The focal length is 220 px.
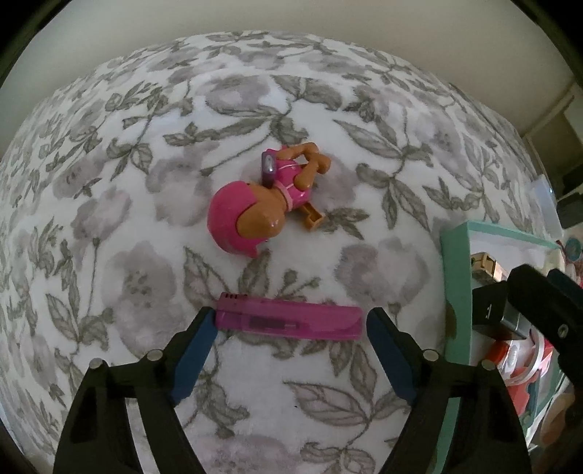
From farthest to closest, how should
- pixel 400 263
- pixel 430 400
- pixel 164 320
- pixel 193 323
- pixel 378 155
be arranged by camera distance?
pixel 378 155, pixel 400 263, pixel 164 320, pixel 193 323, pixel 430 400

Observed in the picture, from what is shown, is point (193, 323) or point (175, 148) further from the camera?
point (175, 148)

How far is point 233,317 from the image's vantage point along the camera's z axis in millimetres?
111

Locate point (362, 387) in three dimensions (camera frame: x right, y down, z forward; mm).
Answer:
(45, 85, 115)

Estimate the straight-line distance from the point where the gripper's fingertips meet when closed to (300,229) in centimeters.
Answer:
4.8

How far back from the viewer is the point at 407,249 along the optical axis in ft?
0.459

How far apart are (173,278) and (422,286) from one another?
163 millimetres

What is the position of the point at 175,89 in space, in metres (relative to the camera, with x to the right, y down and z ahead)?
(-0.119, -0.166, 0.164)

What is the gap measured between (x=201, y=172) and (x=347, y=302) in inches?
5.07

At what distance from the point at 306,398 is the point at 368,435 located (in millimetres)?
57

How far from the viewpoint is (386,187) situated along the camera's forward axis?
0.492ft

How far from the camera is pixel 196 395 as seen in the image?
10.6cm

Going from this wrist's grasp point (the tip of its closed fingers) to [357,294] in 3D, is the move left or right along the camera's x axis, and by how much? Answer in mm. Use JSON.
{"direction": "right", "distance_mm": 40}

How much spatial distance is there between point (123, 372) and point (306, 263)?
0.111 meters

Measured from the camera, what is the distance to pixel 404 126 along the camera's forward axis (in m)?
0.169

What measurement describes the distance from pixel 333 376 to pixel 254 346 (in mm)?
50

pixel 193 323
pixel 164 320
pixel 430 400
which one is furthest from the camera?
pixel 164 320

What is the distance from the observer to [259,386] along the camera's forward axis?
4.39 inches

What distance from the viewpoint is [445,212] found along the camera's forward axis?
5.97 inches

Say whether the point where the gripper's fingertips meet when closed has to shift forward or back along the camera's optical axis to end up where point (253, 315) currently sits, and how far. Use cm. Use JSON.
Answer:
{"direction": "back", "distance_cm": 1.9}

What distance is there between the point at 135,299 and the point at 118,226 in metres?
0.055

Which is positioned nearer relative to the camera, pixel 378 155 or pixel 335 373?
pixel 335 373

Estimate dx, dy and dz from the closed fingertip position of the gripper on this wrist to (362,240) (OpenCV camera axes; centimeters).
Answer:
(4.6, -4.1, 0.8)

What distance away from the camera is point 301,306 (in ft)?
0.375

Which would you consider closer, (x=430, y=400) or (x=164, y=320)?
(x=430, y=400)

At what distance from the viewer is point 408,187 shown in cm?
15.3

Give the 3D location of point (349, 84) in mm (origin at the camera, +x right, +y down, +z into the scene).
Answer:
(62, -174, 181)
